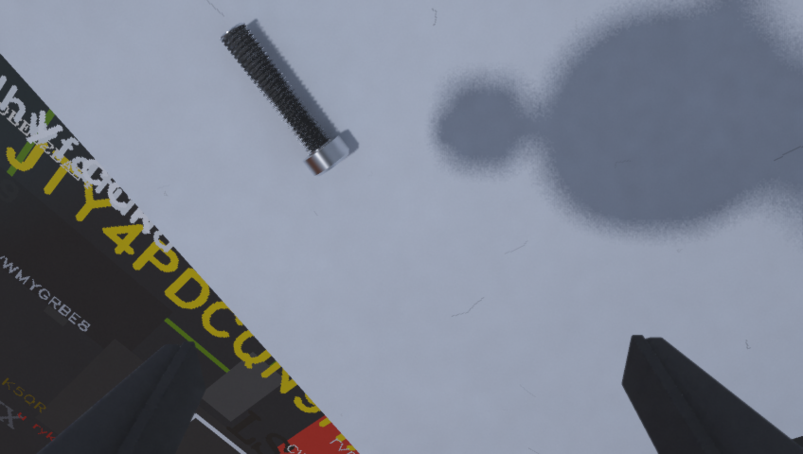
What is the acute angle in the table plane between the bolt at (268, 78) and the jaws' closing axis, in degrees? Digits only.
56
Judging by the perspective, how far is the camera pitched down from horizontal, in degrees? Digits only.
63
